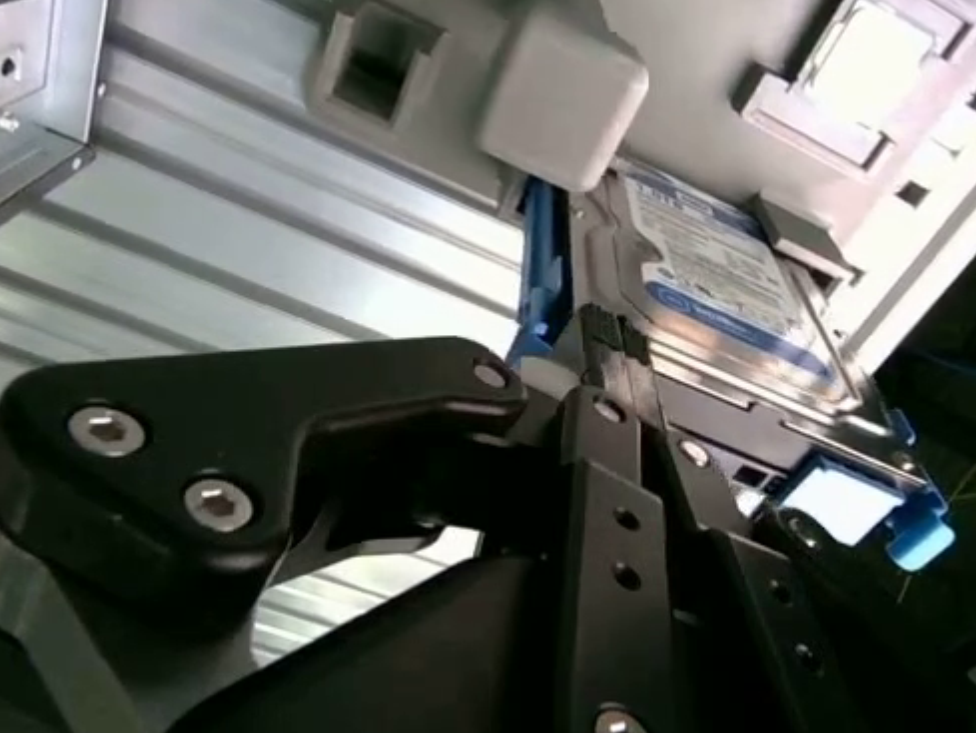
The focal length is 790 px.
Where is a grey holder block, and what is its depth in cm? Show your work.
Position in the image: (563, 100)
Opposite edges: (508, 39), (640, 105)
Apparent size = √((640 − 508)² + (105 − 39)²) = 148 px
True size ≈ 2.8 cm
Depth = focal length × true size / apparent size = 790 × 2.8 / 148 = 14.9 cm
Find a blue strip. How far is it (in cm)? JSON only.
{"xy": [719, 320], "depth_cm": 21.0}
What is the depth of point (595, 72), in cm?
14.9
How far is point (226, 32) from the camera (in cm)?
27.8
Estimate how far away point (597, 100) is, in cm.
15.2
